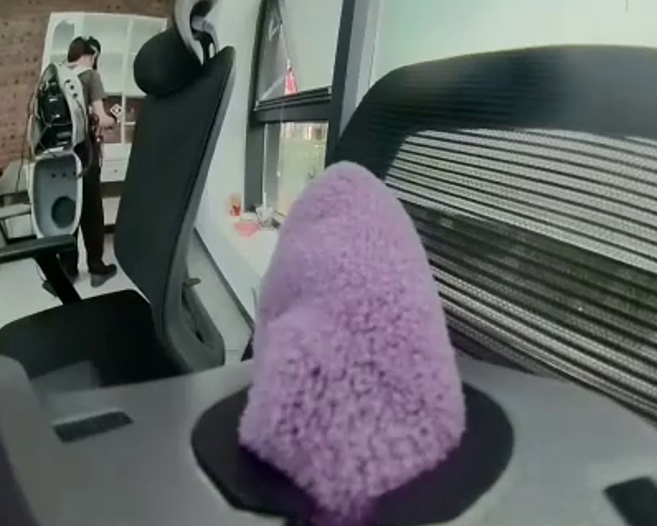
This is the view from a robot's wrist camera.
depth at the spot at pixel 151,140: 0.420 m
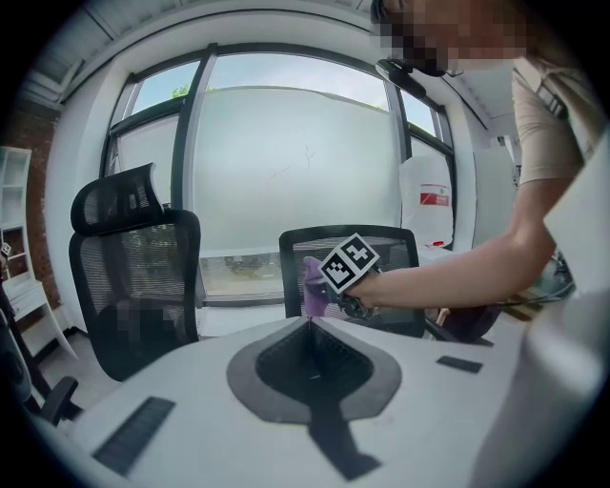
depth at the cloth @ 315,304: 0.376 m
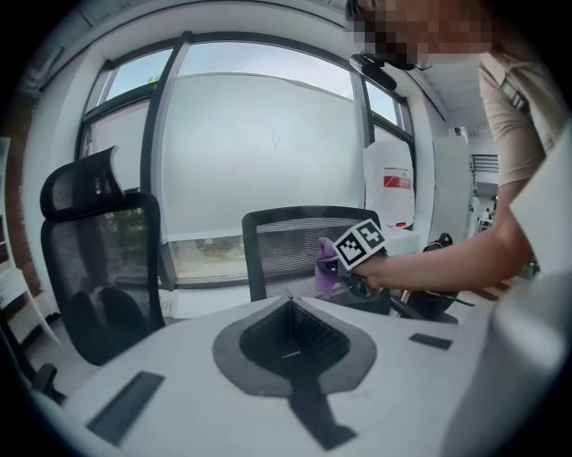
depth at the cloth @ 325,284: 0.381 m
